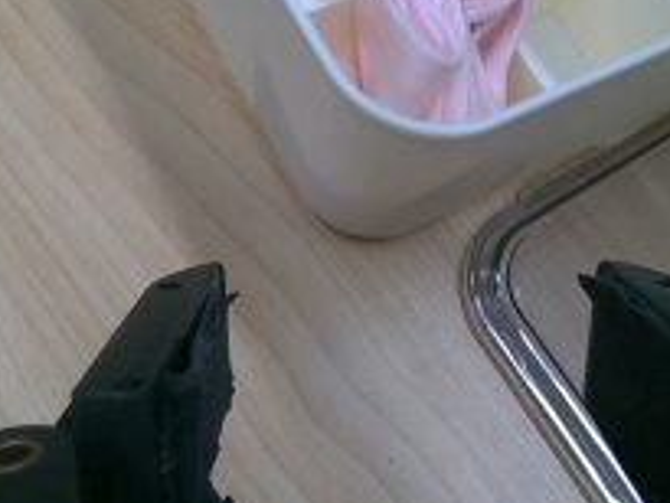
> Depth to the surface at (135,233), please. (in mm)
I'd estimate 212 mm.
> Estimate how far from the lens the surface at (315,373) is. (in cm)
Roughly 21 cm from the viewpoint.
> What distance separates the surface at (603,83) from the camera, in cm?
It's 17 cm away.
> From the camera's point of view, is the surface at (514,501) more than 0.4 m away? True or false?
False.
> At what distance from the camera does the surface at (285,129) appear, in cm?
I'd estimate 21 cm.
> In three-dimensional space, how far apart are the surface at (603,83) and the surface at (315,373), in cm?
Roughly 11 cm in a straight line.
